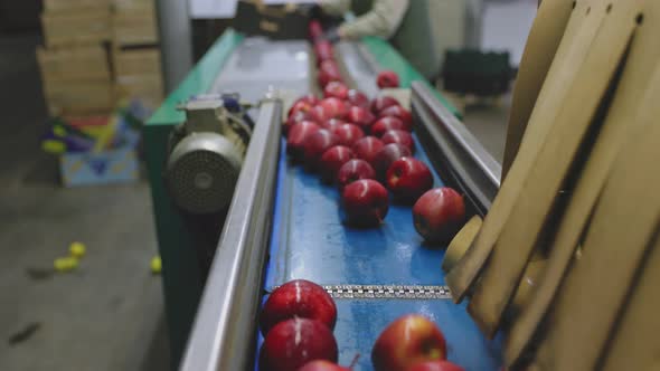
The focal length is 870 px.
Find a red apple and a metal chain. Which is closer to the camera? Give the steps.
Red apple: at (298, 305), depth ≈ 96.9 cm
Metal chain: at (387, 292), depth ≈ 107.5 cm
Comparison: 96.9 < 107.5
Answer: red apple
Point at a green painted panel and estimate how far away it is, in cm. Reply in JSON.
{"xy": [401, 67], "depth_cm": 213.8}
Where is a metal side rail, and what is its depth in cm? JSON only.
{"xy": [455, 150], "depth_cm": 132.6}
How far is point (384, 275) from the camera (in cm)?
110.9
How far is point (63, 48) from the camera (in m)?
3.098
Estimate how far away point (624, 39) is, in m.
0.845
